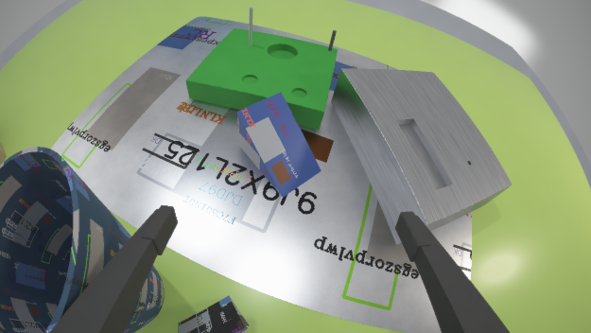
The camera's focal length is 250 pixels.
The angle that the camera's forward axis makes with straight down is 34°.
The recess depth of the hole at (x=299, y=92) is 3 mm.
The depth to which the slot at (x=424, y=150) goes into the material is 7 mm.
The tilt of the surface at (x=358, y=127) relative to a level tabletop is 90°.
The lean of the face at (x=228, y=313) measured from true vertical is 31°.
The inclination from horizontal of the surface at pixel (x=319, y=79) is 0°.
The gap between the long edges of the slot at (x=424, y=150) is 22 mm.
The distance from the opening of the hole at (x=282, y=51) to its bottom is 10 mm.
